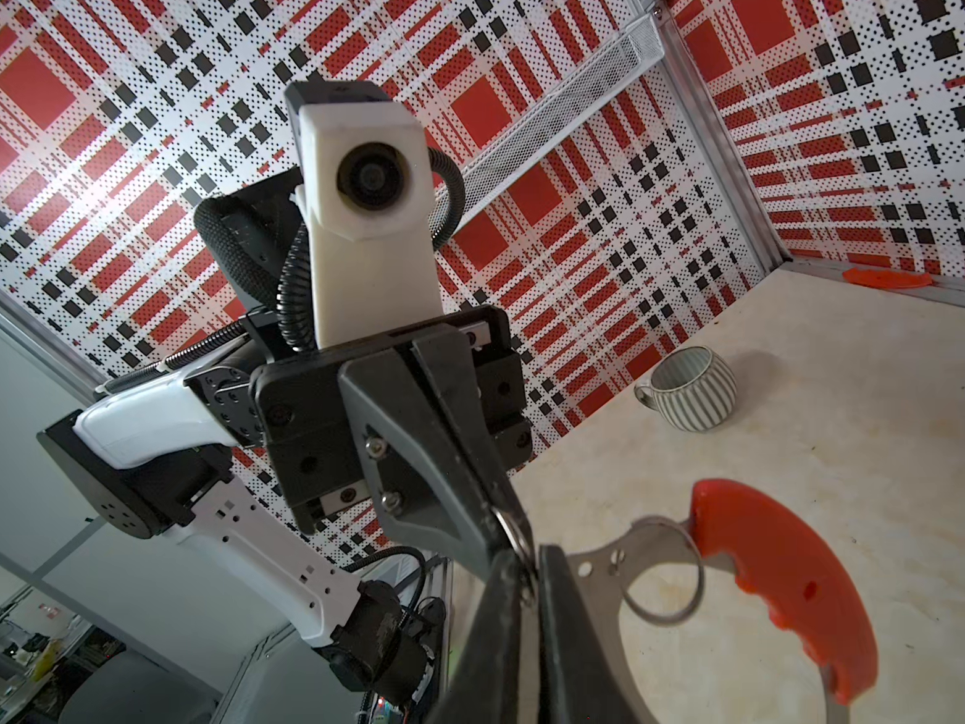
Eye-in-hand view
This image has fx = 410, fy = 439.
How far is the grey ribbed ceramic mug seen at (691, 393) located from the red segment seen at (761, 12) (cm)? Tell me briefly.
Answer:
Estimated: 43.2 centimeters.
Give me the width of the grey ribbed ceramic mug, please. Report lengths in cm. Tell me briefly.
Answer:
Somewhere near 9.6 centimeters.
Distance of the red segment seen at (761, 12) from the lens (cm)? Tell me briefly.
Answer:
Roughly 49.1 centimeters from the viewpoint.
